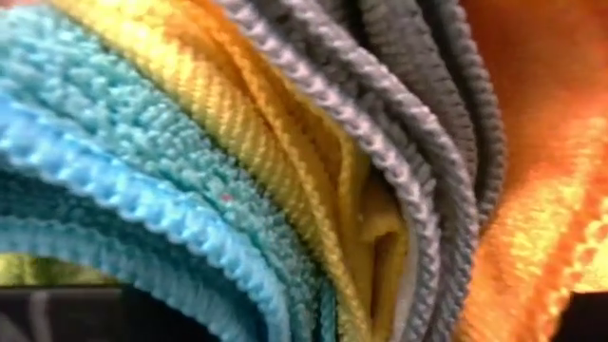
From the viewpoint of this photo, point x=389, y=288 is 69 mm away.
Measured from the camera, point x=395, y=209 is 64 mm away.
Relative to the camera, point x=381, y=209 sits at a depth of 65 mm.
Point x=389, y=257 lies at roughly 68 mm from the camera.
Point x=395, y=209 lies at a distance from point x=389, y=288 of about 19 mm.
